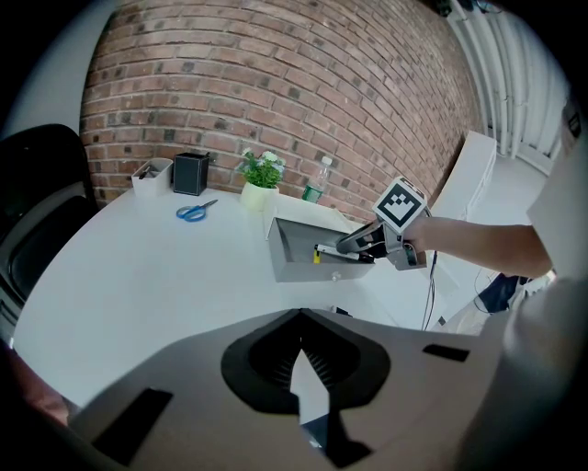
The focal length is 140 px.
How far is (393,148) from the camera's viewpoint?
562 mm

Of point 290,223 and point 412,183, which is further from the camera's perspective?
point 412,183

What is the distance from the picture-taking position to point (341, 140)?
490mm

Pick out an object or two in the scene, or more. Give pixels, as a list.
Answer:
- white table (138, 276)

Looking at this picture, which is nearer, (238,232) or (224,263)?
(224,263)

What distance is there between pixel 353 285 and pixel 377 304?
0.074 meters

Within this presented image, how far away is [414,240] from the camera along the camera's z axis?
0.206 metres

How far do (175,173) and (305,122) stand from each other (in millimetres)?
467

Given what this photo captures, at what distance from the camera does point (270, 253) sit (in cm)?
29.7

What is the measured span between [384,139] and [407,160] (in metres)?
0.253

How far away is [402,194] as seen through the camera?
0.180 m

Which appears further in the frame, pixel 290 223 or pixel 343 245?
pixel 290 223

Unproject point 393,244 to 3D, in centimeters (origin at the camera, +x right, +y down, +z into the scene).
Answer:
(16.4, 1.1, 20.6)

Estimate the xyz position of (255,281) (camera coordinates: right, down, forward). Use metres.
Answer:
(-0.069, 0.077, 0.229)

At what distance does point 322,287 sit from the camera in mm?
273

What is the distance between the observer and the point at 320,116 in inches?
16.26

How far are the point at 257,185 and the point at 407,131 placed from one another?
0.826 metres

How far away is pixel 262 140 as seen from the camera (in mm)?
421
